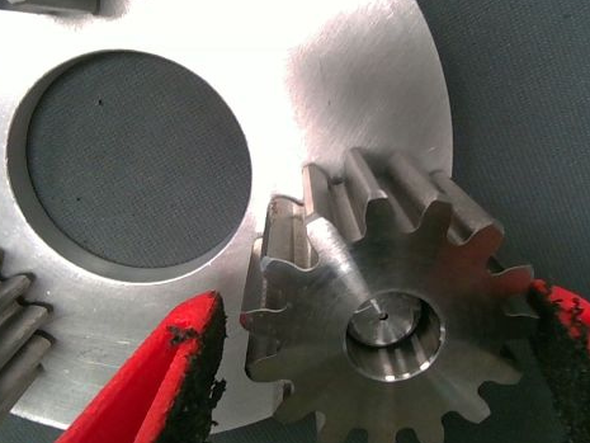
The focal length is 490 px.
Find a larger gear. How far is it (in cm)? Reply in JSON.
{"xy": [382, 316], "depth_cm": 8.7}
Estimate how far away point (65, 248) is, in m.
0.11
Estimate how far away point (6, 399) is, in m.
0.09
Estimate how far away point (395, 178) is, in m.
0.09
